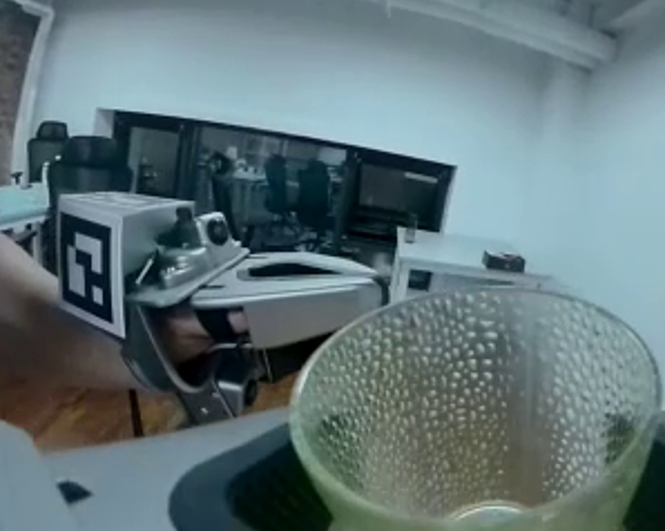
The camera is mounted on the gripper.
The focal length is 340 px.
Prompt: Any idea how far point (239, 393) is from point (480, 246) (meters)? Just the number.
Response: 2.25

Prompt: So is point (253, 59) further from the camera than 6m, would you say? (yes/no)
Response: No

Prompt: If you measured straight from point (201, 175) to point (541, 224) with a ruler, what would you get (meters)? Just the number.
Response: 2.87

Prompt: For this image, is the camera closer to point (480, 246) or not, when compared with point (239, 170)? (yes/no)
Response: Yes

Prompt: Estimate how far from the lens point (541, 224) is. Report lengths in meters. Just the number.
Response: 2.08

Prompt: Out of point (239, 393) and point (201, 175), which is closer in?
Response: point (239, 393)

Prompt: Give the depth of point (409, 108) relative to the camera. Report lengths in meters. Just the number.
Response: 2.39

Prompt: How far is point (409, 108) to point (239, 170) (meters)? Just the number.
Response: 1.52

